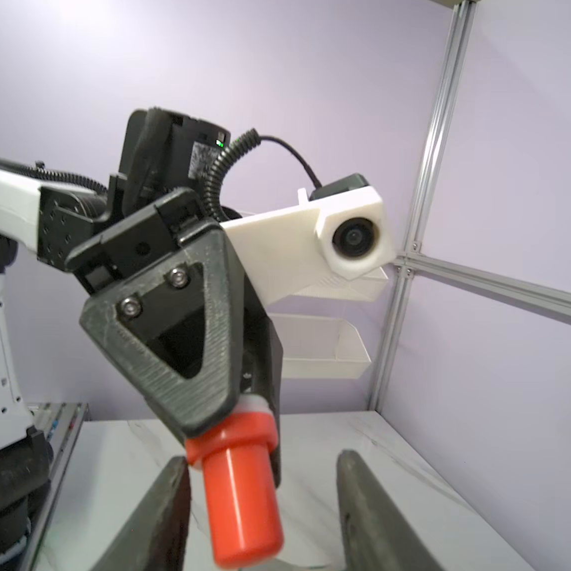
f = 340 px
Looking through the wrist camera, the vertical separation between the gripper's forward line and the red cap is 1.3 centimetres up.
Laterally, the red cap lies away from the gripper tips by 0.8 centimetres to the left.
